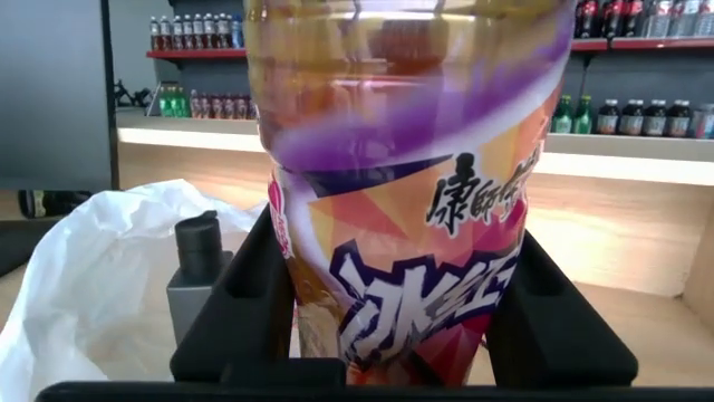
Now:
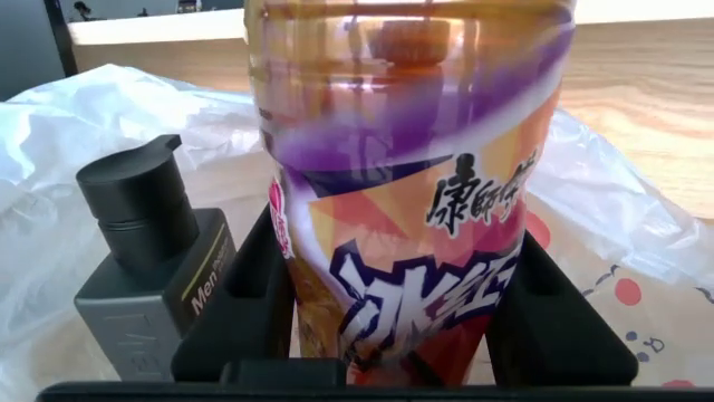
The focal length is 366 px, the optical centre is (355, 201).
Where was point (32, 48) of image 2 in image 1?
[100, 147]
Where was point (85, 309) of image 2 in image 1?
[179, 293]
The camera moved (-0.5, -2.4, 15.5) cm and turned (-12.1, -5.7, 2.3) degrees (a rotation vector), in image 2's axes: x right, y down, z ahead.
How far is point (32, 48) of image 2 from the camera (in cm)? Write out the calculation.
Match in image 1: (100, 147)
Lens distortion: small
Without the rotation = (100, 147) rotated by (12.1, 5.7, -2.3) degrees = (136, 80)
Shift in x = 136 - 32 = 104 px
Pixels from centre = 136 - 355 = -219 px
Depth = (focal length * move right - pixels from centre * move ahead) / shift = (366 * (-0.5) - (-219) * 15.5) / 104 = (-183 - (-3394.5)) / 104 = 3211.5 / 104 = 30.9 cm
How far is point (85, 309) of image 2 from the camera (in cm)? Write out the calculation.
Match in image 1: (179, 293)
Lens distortion: small
Without the rotation = (179, 293) rotated by (12.1, 5.7, -2.3) degrees = (229, 218)
Shift in x = 229 - 85 = 144 px
Pixels from centre = 229 - 355 = -126 px
Depth = (focal length * move right - pixels from centre * move ahead) / shift = (366 * (-0.5) - (-126) * 15.5) / 144 = (-183 - (-1953)) / 144 = 1770 / 144 = 12.3 cm
